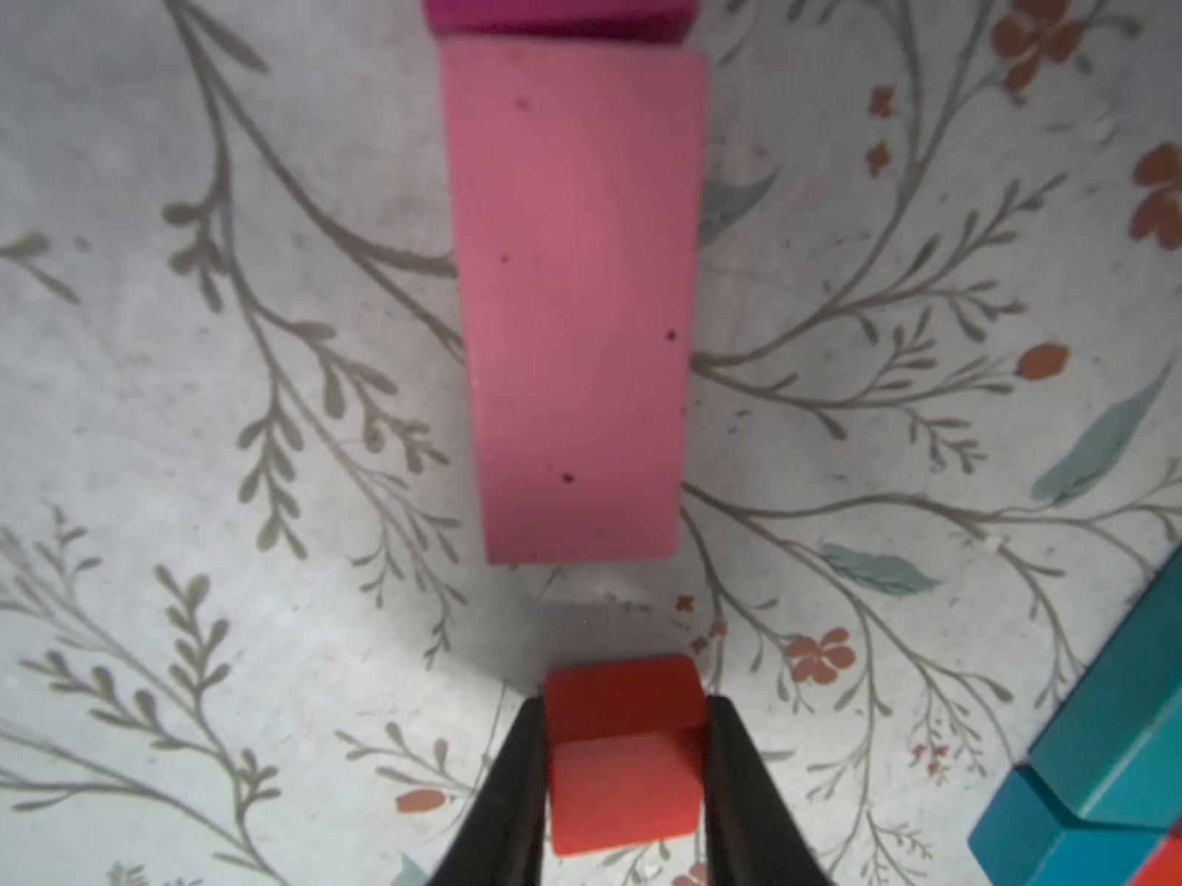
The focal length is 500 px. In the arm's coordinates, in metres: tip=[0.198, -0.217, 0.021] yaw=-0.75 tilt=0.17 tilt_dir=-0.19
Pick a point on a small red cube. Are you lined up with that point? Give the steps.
Small red cube: at (623, 767)
Where the gripper would land: (619, 723)
Gap right in the image ≈ 0.000 m
Gap up in the image ≈ -0.001 m
Image right, in the arm's axes = (cos(yaw), sin(yaw)) = (cos(-0.75), sin(-0.75)) = (0.732, -0.682)
Image up, in the arm's axes = (-sin(yaw), cos(yaw)) = (0.682, 0.732)
Move = gap right * image right + gap up * image up = 0.000 * (0.732, -0.682) + (-0.001) * (0.682, 0.732) = (-0.001, -0.001) m
Target = tip + move = (0.198, -0.217) + (-0.001, -0.001) = (0.197, -0.218) m
Length of the move = sqrt((-0.001)^2 + (-0.001)^2) = 0.001 m
Lined up (within 0.02 m)? 0.001 < 0.02, so yes
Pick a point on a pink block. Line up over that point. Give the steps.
Pink block: at (575, 306)
Where the gripper would land: (619, 723)
Gap right in the image ≈ -0.006 m
Gap up in the image ≈ 0.074 m
Image right, in the arm's axes = (cos(yaw), sin(yaw)) = (cos(-0.75), sin(-0.75)) = (0.732, -0.682)
Image up, in the arm's axes = (-sin(yaw), cos(yaw)) = (0.682, 0.732)
Move = gap right * image right + gap up * image up = -0.006 * (0.732, -0.682) + 0.074 * (0.682, 0.732) = (0.046, 0.058) m
Target = tip + move = (0.198, -0.217) + (0.046, 0.058) = (0.244, -0.159) m
Length of the move = sqrt(0.046^2 + 0.058^2) = 0.074 m
Lined up before moving (within 0.02 m)? 0.074 >= 0.02, so no
